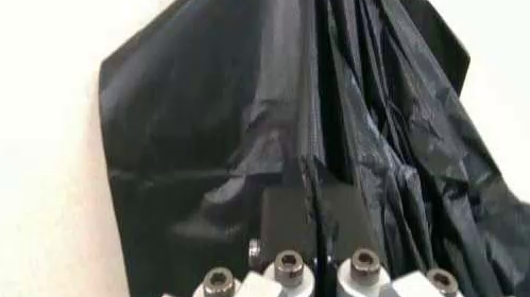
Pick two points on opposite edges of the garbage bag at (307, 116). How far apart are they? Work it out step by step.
Actual span: about 21.0 cm
Edge pixels: (102, 123), (465, 112)
Span in pixels = sqrt((465 - 102)^2 + (123 - 112)^2) = 363 px
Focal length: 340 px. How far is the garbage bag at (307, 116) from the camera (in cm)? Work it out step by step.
Depth = focal length * actual span / span in pixels = 340 * 21.0 / 363 = 19.7 cm
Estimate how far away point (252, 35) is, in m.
0.201
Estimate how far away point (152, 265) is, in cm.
23.6
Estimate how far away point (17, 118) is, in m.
0.218
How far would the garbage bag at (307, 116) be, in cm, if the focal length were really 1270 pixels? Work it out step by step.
Depth = focal length * actual span / span in pixels = 1270 * 21.0 / 363 = 73.5 cm
